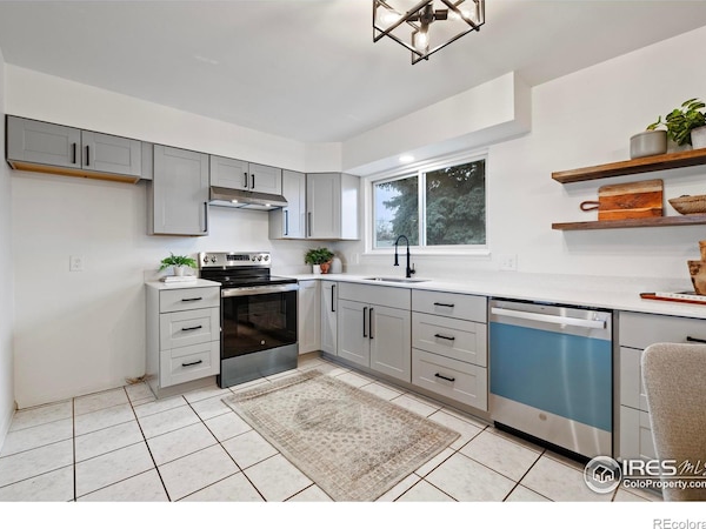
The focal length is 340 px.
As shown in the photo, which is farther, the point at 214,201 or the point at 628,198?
the point at 214,201

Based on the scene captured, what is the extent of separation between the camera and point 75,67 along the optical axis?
2291 millimetres

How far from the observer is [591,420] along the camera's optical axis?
1.79m

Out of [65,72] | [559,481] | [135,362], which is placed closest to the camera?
[559,481]

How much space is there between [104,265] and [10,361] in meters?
0.87

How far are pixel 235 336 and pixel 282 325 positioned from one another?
47 cm

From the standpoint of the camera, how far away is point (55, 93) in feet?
7.92

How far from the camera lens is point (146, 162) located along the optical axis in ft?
9.06

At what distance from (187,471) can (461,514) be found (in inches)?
61.0

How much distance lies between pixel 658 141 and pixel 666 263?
71 centimetres

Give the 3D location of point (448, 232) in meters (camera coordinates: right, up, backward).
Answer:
(0.92, 0.31, -3.25)

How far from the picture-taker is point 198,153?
3.06 m

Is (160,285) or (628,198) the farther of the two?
(160,285)

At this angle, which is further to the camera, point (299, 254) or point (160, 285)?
point (299, 254)

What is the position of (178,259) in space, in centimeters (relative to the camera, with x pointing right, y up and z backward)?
(-152, 5, -292)

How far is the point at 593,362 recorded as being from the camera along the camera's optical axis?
5.86 ft

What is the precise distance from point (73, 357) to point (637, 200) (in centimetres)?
420

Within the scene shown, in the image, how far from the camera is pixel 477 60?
7.27ft

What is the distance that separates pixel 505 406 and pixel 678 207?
4.91ft

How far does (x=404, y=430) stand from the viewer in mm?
2159

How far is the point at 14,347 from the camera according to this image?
247 centimetres

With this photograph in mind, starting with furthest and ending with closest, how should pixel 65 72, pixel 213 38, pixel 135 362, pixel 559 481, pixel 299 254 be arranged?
pixel 299 254 → pixel 135 362 → pixel 65 72 → pixel 213 38 → pixel 559 481

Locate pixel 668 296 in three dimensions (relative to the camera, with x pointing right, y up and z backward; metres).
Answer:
(1.64, -0.17, -1.75)
